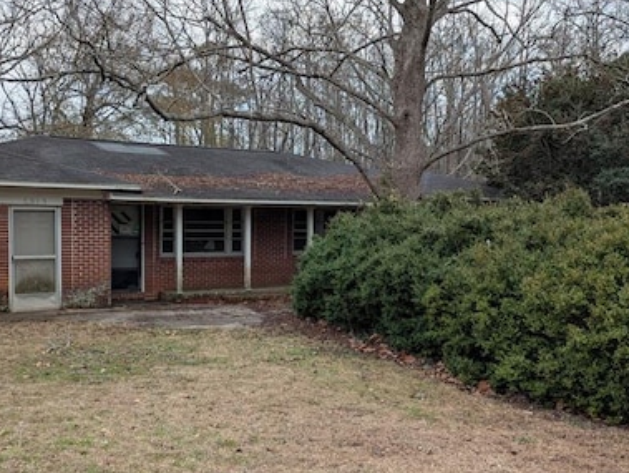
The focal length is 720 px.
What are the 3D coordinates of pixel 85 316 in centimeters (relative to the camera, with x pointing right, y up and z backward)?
(-396, -138, -1207)

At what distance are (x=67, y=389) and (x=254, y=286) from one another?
402 inches

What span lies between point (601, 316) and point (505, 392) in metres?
1.46

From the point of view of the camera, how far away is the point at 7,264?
12.3 m

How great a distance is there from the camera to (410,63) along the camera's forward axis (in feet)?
43.8

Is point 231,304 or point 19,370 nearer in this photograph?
point 19,370

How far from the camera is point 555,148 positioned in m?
17.7

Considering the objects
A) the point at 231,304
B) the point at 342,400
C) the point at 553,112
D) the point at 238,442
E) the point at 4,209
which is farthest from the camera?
the point at 553,112

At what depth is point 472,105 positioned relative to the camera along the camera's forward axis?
28945 millimetres

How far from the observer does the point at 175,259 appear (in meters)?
15.5

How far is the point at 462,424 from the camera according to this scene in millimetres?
5915

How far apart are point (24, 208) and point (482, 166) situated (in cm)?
1204

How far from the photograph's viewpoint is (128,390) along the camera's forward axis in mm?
6640

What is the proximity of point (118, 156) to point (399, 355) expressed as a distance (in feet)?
33.6

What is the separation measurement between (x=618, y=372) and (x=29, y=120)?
2436cm

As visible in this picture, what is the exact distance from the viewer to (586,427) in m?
5.99

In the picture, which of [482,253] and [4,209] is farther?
[4,209]

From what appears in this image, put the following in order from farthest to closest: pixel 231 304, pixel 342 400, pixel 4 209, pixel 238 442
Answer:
pixel 231 304, pixel 4 209, pixel 342 400, pixel 238 442

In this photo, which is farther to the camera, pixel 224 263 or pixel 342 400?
pixel 224 263

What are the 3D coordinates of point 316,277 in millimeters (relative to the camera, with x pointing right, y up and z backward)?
(14, -643, -11080)

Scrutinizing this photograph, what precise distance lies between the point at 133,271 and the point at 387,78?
6.58 metres

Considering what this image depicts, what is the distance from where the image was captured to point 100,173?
47.9 feet

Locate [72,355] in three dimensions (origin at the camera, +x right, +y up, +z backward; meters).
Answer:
(-2.91, -1.43, -8.35)
